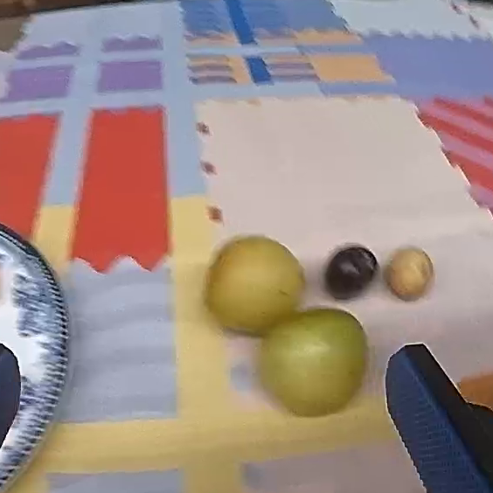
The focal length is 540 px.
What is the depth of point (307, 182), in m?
0.36
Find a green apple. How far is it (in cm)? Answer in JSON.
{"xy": [312, 361], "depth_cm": 21.0}
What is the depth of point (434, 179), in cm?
36.3
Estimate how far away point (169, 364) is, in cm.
25.5
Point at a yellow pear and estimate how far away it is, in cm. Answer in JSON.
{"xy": [253, 282], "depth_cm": 24.4}
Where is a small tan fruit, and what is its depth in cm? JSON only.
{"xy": [407, 273], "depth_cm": 26.9}
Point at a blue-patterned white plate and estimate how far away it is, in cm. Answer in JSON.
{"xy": [43, 304], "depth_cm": 26.8}
